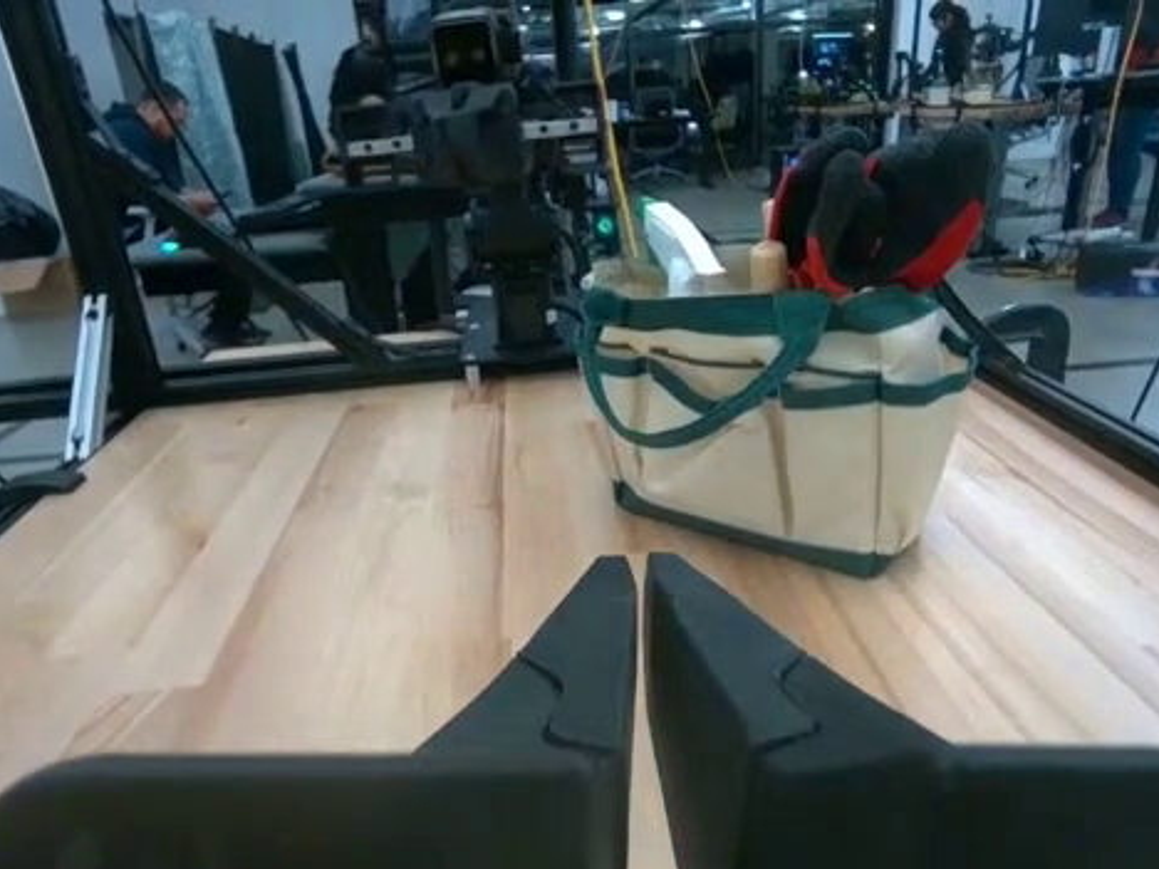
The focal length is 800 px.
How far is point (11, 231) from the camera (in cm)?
70.9
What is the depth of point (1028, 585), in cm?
39.2
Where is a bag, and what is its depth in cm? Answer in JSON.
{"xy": [776, 397], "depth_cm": 37.9}
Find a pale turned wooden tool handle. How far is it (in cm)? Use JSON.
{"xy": [771, 261], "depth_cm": 36.7}
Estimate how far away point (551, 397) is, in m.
0.687
